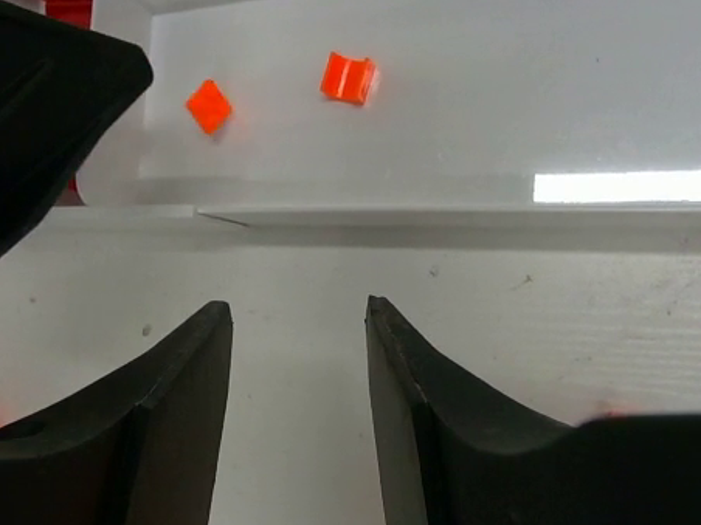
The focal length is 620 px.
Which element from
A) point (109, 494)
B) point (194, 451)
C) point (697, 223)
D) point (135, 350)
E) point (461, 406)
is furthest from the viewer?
point (135, 350)

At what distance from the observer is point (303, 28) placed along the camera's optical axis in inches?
9.69

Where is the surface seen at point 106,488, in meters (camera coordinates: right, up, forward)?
(-0.025, -0.024, 0.063)

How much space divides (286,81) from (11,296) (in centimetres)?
17.5

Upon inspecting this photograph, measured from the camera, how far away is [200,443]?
11.2cm

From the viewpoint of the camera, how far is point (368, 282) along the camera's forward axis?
23.3cm

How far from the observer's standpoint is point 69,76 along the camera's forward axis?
0.509ft

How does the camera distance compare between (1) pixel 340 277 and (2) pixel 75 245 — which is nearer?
(1) pixel 340 277

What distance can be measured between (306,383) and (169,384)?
0.492 ft

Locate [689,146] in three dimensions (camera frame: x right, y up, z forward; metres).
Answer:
(0.108, 0.037, 0.198)

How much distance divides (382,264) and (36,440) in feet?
0.562

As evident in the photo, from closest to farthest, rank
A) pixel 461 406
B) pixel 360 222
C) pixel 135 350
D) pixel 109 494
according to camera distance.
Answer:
pixel 109 494 < pixel 461 406 < pixel 360 222 < pixel 135 350

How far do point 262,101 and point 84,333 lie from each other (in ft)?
0.443

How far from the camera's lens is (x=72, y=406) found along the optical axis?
0.085 meters

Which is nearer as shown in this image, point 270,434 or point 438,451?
point 438,451

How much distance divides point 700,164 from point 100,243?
242 millimetres

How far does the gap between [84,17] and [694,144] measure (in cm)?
24.9

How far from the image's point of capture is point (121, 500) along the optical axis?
68 mm

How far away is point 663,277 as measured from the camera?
0.657 ft

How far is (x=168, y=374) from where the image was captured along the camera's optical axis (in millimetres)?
97

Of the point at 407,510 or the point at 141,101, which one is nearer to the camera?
the point at 407,510

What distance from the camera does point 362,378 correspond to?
0.232 m

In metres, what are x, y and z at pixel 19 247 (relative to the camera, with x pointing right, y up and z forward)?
(-0.165, 0.008, 0.296)
